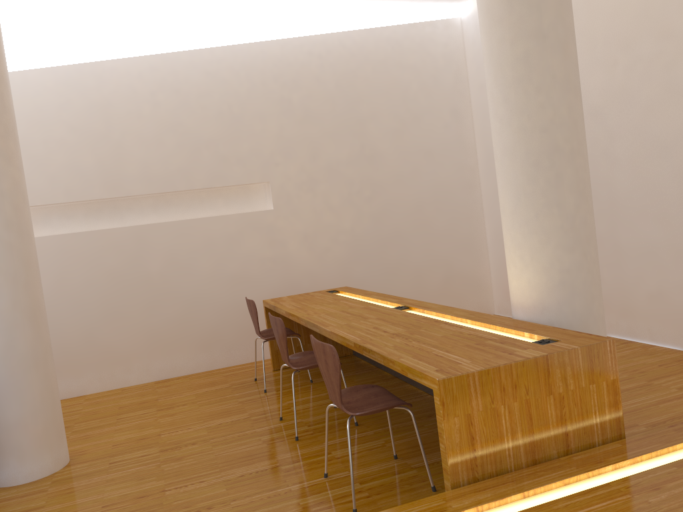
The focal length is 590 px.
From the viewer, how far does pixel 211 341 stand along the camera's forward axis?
5369 millimetres

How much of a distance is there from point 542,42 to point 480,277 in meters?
3.82

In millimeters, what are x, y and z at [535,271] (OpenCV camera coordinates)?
(901, 73, 2751)

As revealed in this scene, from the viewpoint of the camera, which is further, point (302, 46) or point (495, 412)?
point (302, 46)

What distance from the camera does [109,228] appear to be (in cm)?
529

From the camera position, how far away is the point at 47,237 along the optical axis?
4.93 m

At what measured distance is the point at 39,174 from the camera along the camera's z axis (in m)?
4.91

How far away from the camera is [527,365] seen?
213cm

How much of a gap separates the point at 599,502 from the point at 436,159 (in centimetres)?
459

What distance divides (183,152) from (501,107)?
3311mm

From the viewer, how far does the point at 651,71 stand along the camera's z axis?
4.03 metres

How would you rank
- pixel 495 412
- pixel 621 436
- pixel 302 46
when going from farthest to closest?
pixel 302 46 > pixel 621 436 > pixel 495 412

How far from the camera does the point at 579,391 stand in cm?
220

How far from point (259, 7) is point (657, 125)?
3.52 meters

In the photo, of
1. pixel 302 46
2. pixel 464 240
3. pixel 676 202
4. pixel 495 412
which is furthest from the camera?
pixel 464 240

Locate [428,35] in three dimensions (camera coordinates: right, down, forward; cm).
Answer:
(88, -225, 601)

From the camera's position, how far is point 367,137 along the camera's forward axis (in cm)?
582

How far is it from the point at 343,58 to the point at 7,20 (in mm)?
2916

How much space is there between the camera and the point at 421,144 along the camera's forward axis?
236 inches

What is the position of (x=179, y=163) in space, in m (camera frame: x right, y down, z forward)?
(-1.44, -0.82, 5.26)

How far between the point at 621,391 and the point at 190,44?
4501 mm

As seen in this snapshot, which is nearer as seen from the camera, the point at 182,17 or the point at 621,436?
the point at 621,436

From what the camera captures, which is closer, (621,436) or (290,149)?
(621,436)
